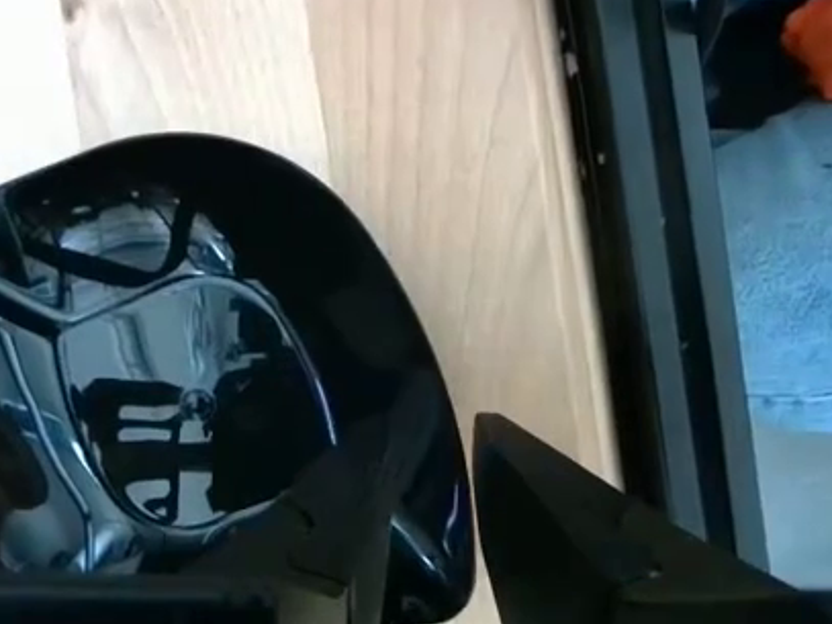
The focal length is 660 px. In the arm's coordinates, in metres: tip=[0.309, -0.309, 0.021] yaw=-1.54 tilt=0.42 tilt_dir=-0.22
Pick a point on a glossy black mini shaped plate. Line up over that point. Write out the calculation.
Glossy black mini shaped plate: at (142, 328)
Where the gripper would land: (410, 443)
Error right in the picture ≈ -0.043 m
Error up in the picture ≈ 0.019 m
Picture right, in the arm's axes = (cos(yaw), sin(yaw)) = (cos(-1.54), sin(-1.54)) = (0.031, -1.000)
Picture up, in the arm's axes = (-sin(yaw), cos(yaw)) = (1.000, 0.031)
Move = error right * picture right + error up * picture up = -0.043 * (0.031, -1.000) + 0.019 * (1.000, 0.031) = (0.018, 0.044) m
New position = tip + move = (0.309, -0.309) + (0.018, 0.044) = (0.327, -0.265) m
Length of the move = sqrt(0.018^2 + 0.044^2) = 0.048 m
Lined up already (within 0.02 m)? 0.048 >= 0.02, so no
